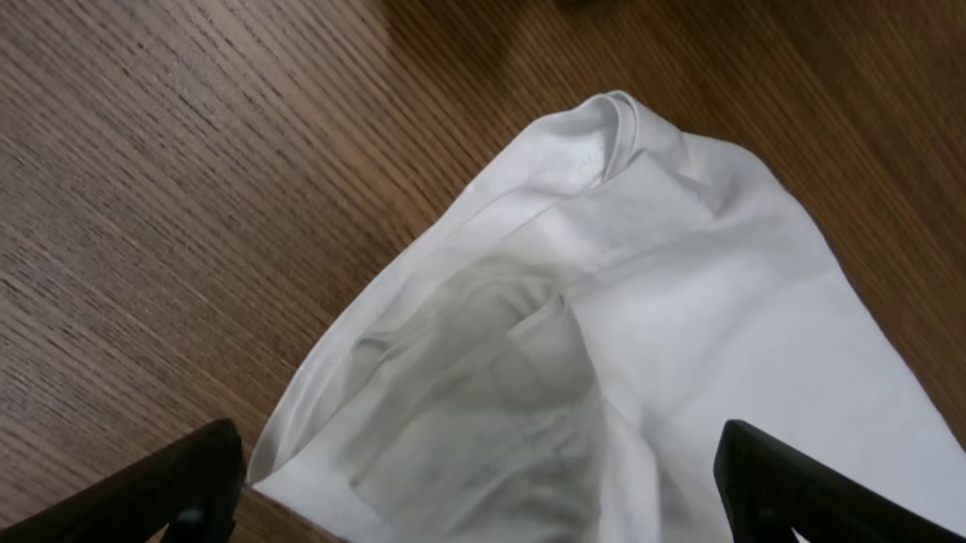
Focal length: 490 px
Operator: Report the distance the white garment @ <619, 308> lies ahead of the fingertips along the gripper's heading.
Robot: around 58 mm
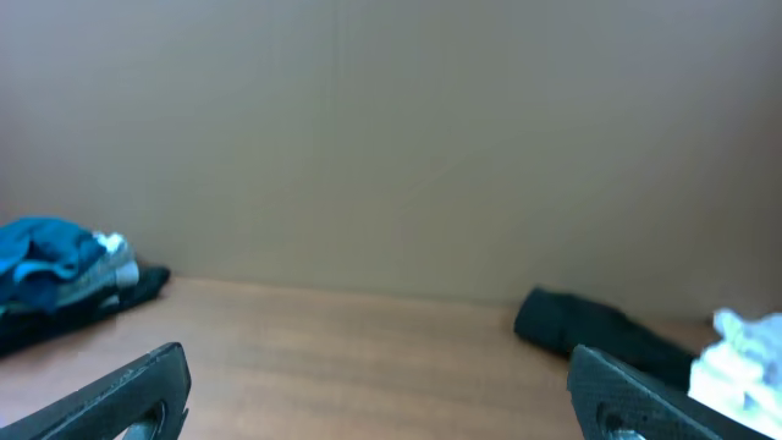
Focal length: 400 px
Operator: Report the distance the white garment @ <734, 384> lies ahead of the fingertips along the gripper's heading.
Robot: around 186 mm
